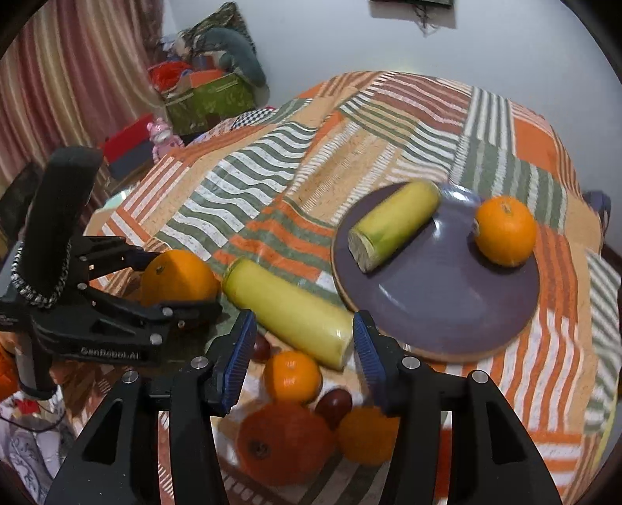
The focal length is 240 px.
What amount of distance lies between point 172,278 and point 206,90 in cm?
139.2

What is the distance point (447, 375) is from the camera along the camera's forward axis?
71 mm

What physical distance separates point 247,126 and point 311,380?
1.504ft

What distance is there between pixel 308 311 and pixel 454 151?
1.133 ft

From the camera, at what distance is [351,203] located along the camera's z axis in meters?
0.249

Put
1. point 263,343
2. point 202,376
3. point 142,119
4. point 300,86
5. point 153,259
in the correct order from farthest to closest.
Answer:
point 300,86 → point 142,119 → point 153,259 → point 263,343 → point 202,376

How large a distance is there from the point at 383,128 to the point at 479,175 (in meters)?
0.165

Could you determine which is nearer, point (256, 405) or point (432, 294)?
point (256, 405)

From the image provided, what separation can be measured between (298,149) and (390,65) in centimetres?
104.4

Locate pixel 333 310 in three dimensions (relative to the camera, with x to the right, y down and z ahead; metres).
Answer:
(0.014, 0.035, 0.144)

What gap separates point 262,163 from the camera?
32.4cm

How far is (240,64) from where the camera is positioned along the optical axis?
1.098m

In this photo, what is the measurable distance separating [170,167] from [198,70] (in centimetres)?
125.1

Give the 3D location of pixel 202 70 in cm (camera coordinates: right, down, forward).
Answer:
(-62.2, -107.0, 101.1)

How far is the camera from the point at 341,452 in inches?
4.03

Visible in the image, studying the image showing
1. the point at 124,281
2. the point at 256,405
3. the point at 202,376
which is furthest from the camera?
the point at 124,281

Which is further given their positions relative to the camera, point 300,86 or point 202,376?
point 300,86

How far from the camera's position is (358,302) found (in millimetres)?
163

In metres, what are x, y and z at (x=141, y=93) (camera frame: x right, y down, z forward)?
(-1.093, -1.054, 1.034)

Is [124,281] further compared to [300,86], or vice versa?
[300,86]

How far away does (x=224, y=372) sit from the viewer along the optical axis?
0.070 m

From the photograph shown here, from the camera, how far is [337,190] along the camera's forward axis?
0.265 meters

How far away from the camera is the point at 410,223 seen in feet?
0.618
